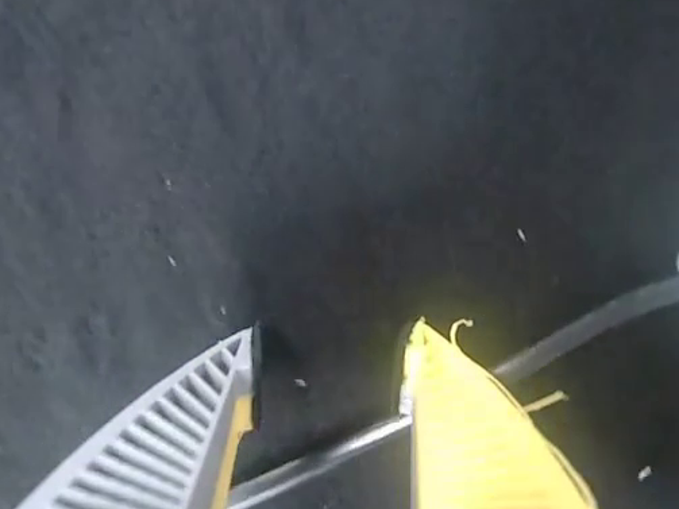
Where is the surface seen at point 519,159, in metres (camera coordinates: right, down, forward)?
(0.034, -0.018, 0.117)

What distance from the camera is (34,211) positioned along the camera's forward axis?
113 mm

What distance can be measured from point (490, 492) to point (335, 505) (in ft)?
0.20

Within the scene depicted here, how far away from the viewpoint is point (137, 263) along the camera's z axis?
11.7 centimetres

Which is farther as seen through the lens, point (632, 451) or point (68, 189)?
point (632, 451)

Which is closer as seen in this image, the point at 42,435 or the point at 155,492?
the point at 155,492

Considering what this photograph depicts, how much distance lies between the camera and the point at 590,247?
4.79 inches

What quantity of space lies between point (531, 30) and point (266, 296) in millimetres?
69

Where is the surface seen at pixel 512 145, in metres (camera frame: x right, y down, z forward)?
(0.032, -0.020, 0.116)

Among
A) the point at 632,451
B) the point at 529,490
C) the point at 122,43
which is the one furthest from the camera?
the point at 632,451

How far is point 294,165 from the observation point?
0.375ft

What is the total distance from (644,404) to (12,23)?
0.466 feet

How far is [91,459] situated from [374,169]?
6.8 cm

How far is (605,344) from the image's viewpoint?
0.13m

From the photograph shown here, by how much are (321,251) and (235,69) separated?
0.04m

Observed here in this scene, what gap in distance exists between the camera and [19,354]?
0.12 metres

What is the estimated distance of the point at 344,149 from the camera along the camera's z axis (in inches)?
4.49

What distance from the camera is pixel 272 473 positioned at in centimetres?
13.1

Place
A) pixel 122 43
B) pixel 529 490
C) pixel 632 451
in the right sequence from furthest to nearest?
pixel 632 451 → pixel 122 43 → pixel 529 490

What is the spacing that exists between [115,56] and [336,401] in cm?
7.8

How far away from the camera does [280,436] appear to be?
0.13 meters

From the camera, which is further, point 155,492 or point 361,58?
point 361,58

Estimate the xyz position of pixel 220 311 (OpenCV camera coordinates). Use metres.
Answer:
(-0.023, 0.011, 0.120)
